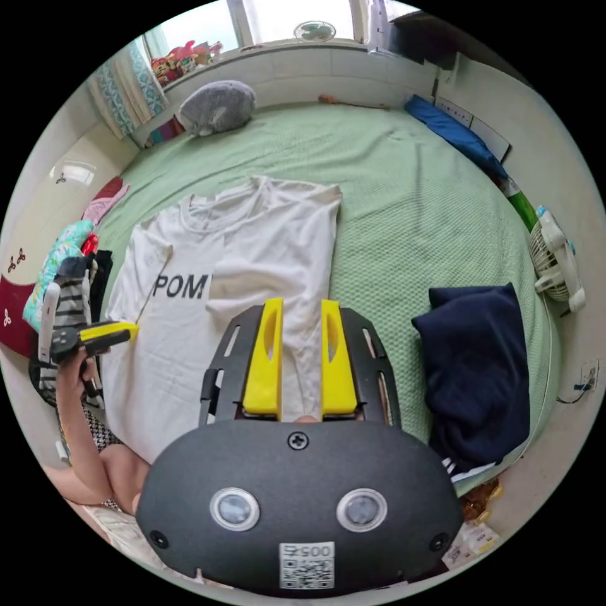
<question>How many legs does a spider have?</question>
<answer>A spider has eight legs.</answer>
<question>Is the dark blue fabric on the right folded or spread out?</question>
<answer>Folded</answer>
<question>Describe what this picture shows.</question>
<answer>A wide, round fisheye view shows a black and yellow gripper over a bed with a green cover, where a white T-shirt and a dark blue piece of fabric are lying, while a person's hand holds another gripper on the left.</answer>
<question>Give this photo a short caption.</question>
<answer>Handling laundry with hand-held grippers</answer>
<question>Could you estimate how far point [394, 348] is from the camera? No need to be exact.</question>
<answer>~18 cm</answer>
